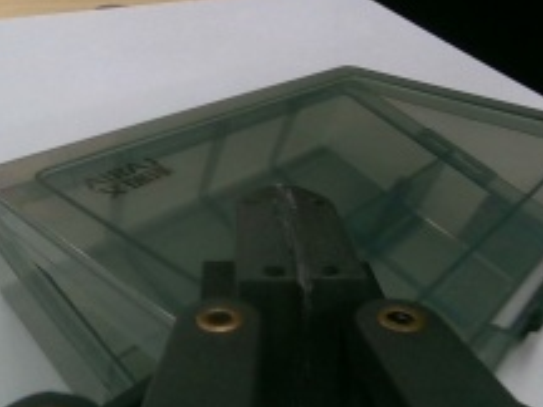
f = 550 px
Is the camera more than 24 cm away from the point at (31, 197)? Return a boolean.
false
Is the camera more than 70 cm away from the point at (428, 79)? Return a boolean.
false
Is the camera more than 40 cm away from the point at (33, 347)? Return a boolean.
false
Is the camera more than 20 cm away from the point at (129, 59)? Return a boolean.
true
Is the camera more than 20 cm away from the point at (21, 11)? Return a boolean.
true
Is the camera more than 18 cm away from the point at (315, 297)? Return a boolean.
false
